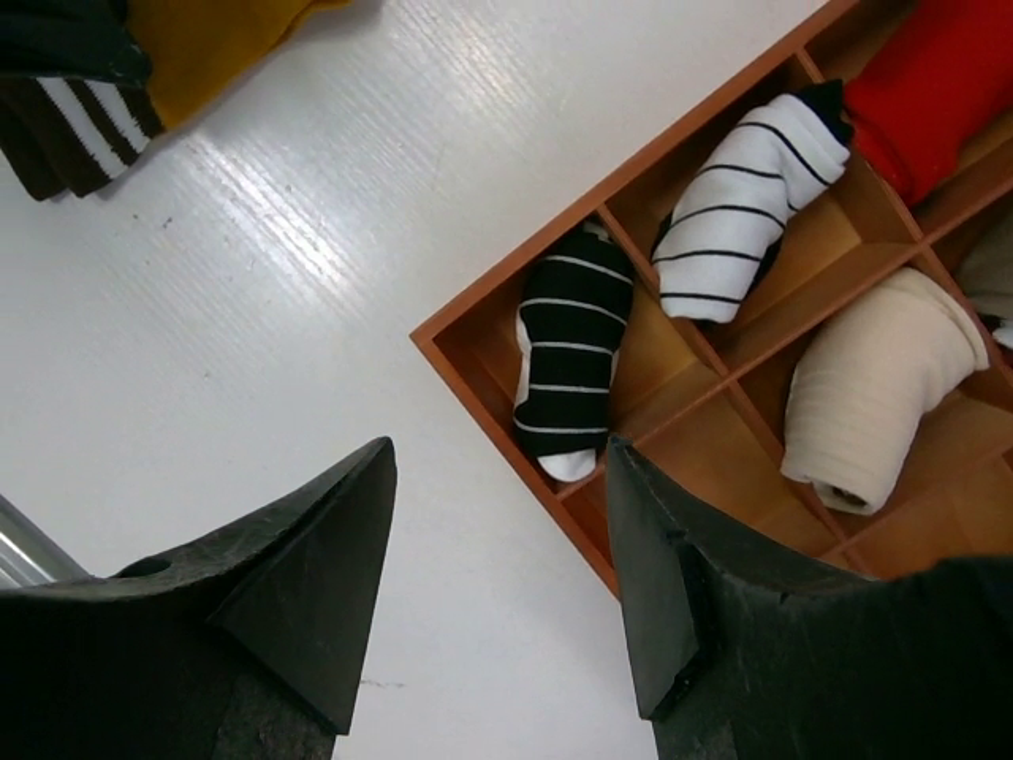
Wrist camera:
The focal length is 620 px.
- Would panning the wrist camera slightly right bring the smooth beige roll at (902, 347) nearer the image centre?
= yes
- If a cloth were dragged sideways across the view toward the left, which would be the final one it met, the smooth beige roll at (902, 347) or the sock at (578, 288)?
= the sock
